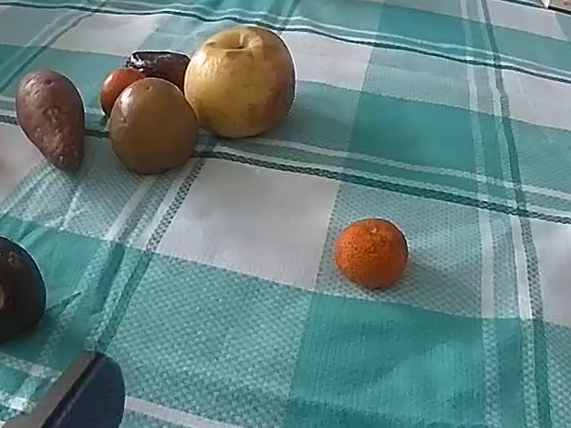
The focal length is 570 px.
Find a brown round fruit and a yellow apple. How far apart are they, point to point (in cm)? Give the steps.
Brown round fruit: at (154, 122), depth ≈ 26.8 cm
Yellow apple: at (240, 73), depth ≈ 29.2 cm
Gap across the image ≈ 4.8 cm
Depth gap = 29.2 - 26.8 = 2.4 cm
Straight-line distance = √(gap across the image² + depth gap²) = √(4.8² + 2.4²) = 5.4 cm
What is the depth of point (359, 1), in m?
0.51
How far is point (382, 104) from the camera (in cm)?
36.8
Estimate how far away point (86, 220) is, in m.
0.25
